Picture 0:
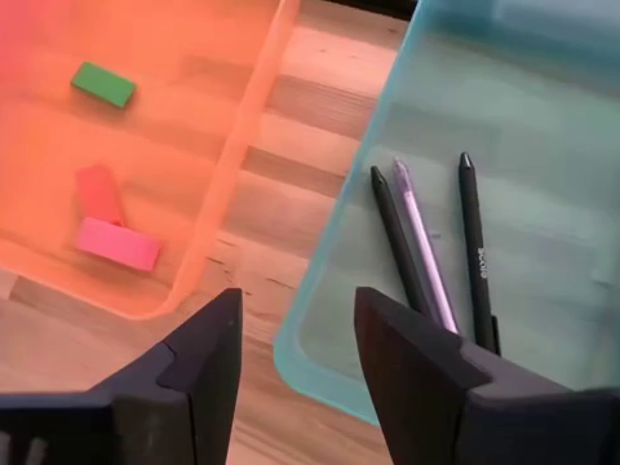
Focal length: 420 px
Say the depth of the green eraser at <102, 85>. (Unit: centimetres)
30

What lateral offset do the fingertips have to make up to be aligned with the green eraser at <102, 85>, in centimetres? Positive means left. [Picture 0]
13

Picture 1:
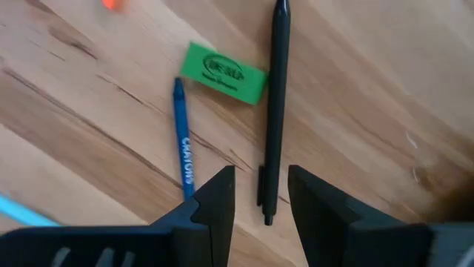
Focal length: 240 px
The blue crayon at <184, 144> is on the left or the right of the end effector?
left

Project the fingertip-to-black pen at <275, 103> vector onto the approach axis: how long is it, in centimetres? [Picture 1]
5

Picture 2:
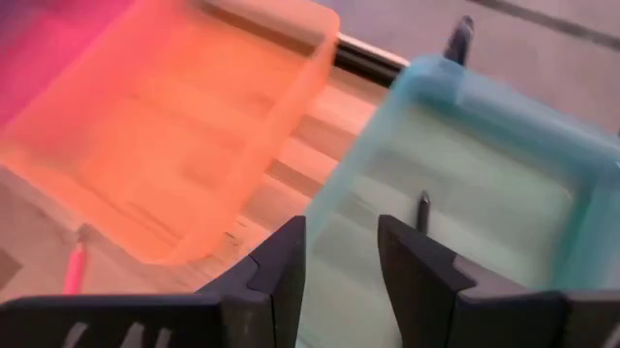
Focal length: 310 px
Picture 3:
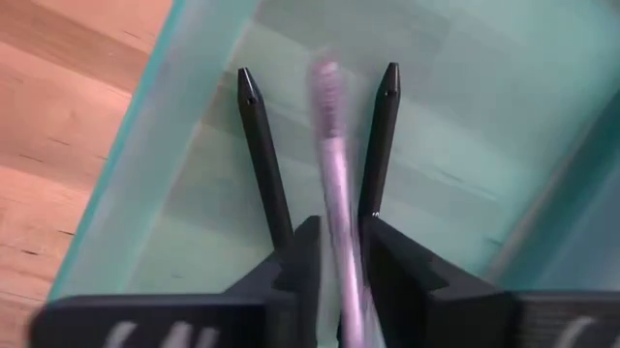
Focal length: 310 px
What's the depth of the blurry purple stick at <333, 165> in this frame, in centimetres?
14

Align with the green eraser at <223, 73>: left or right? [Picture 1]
left

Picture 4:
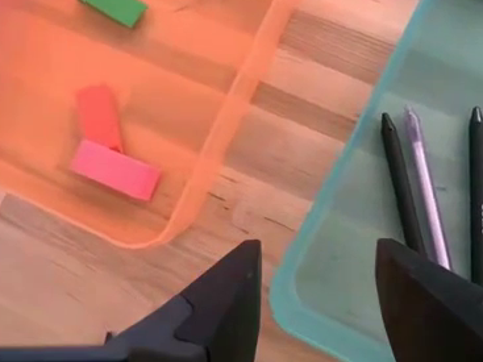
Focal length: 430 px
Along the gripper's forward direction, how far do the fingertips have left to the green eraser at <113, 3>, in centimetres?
22

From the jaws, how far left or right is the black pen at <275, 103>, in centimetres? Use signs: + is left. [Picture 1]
-1

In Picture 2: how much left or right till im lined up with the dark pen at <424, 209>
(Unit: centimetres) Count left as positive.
-8

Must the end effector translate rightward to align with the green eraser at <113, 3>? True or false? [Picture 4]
false

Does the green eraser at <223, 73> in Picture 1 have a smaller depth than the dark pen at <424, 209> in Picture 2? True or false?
true

